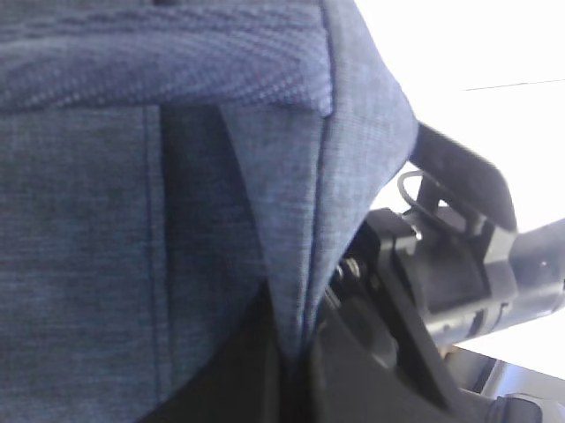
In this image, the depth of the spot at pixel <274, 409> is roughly 65 mm.
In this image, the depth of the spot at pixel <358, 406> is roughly 64 mm.
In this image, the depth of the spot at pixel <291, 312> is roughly 92 mm.
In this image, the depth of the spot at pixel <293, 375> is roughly 89 mm.
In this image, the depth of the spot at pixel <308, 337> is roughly 88 mm.
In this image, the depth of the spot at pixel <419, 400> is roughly 66 mm.
